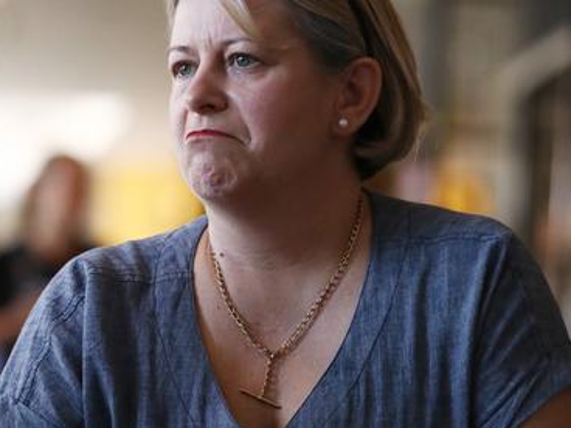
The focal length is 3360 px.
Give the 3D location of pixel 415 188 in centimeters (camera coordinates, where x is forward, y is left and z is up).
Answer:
(1085, -42, 8)

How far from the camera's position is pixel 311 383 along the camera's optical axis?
2.89m

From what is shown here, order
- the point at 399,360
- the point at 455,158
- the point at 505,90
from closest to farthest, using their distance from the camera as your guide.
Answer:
the point at 399,360 → the point at 505,90 → the point at 455,158

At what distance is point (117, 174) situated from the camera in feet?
121

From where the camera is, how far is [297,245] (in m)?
3.06

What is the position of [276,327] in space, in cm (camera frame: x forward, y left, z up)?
(301, 1, -10)

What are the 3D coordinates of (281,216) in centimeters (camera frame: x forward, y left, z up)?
(304, 0, 0)

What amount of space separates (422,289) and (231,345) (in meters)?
0.18

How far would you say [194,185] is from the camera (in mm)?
2970

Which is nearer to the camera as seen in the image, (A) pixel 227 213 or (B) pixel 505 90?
(A) pixel 227 213

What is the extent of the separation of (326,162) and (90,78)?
26316 millimetres

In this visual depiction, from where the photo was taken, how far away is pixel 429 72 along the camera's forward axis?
80.1ft

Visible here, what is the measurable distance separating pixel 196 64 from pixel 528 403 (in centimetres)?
44

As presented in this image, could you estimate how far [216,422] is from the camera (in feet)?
9.39

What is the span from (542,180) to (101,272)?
16484 mm

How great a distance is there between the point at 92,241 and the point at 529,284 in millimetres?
6971

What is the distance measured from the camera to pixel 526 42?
1939 cm

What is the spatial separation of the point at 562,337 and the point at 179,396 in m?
0.34

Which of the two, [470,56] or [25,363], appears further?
[470,56]

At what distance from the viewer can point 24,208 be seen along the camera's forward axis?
9712 mm

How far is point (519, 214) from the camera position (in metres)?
19.5

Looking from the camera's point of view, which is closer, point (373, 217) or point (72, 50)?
point (373, 217)

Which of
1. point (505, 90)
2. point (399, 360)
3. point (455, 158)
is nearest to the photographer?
point (399, 360)
